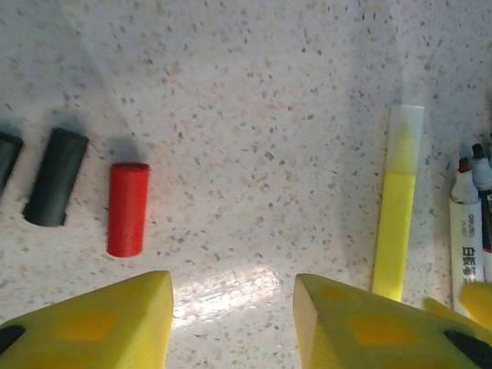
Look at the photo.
Input: From the viewpoint of someone standing in front of the camera but facing toward the lens, on which side, left or right, does the black cap @ (44, 211) sit relative to the red cap @ (128, 192)? Return JSON.
Output: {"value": "right"}
Input: From the camera's viewpoint, should the black cap @ (44, 211) be moved left or right to close the sideways gap to the red cap @ (128, 192)? Return JSON.
Output: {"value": "right"}
